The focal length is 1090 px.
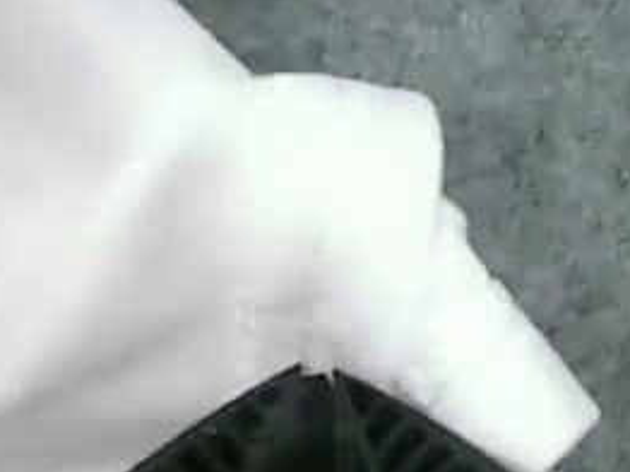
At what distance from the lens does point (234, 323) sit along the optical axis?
0.436 ft

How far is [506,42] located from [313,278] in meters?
0.039

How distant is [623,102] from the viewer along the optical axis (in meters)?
0.138

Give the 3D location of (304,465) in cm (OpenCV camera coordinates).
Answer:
(-0.1, 2.5, 12.1)

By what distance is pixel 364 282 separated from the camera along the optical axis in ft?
0.428

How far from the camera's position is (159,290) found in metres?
0.132

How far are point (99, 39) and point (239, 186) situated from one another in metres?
0.023

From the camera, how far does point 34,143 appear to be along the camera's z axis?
130 mm

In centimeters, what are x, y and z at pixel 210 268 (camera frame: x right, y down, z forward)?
(-1.2, 0.4, 13.2)

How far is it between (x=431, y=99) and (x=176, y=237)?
0.118ft

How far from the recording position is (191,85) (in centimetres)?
12.9

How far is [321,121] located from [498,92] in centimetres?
2.4

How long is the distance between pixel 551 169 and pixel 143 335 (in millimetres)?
55

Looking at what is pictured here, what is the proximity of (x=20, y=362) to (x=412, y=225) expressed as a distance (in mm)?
49

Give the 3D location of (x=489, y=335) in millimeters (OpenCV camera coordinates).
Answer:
(21, 12, 132)

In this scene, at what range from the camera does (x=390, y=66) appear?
0.136 meters

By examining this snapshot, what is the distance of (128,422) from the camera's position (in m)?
0.135

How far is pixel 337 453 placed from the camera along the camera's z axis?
12.1 cm
